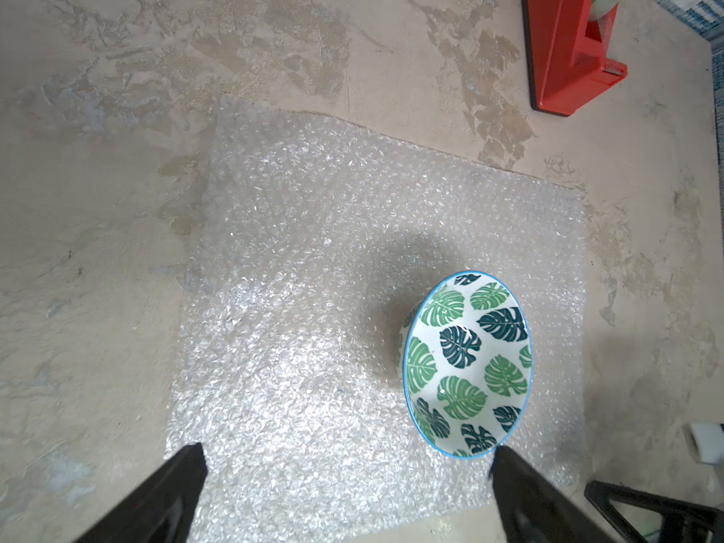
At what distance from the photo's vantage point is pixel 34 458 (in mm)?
171

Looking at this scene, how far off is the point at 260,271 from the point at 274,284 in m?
0.014

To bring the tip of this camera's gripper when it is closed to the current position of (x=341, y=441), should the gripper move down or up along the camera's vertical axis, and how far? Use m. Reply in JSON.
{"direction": "down", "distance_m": 0.076}

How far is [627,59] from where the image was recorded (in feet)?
1.321

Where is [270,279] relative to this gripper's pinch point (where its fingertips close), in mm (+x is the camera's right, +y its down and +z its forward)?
(-64, -43, 124)

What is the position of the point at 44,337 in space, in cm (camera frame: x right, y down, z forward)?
(-18.6, 3.6, 17.2)

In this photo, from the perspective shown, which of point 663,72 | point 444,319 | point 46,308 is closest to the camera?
point 46,308

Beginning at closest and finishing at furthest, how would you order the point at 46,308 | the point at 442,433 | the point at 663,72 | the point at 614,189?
the point at 46,308 < the point at 442,433 < the point at 614,189 < the point at 663,72

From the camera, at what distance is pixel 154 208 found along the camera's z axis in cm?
19.3

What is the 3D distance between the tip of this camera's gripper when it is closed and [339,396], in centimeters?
14.9

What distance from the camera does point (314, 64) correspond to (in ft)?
0.774

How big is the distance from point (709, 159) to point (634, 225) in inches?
8.86

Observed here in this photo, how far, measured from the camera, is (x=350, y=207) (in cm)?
24.5

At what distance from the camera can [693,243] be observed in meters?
0.461

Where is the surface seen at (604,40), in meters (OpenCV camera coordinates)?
(0.244, -0.218, 0.309)

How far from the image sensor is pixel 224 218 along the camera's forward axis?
209mm

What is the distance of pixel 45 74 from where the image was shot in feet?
0.563

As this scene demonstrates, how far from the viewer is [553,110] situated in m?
0.340

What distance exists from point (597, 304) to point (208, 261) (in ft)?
1.368

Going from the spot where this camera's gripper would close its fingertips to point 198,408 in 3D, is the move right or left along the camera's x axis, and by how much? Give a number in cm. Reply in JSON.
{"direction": "left", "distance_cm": 10.6}

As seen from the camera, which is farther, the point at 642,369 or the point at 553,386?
the point at 642,369

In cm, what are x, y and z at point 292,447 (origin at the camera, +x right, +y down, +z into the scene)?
(-5.1, 12.1, 22.5)

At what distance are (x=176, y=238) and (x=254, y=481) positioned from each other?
16.7 cm

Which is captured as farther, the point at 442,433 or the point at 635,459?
the point at 635,459

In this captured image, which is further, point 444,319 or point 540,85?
point 540,85

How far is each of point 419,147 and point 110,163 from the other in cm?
23.1

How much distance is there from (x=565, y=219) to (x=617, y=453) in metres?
0.272
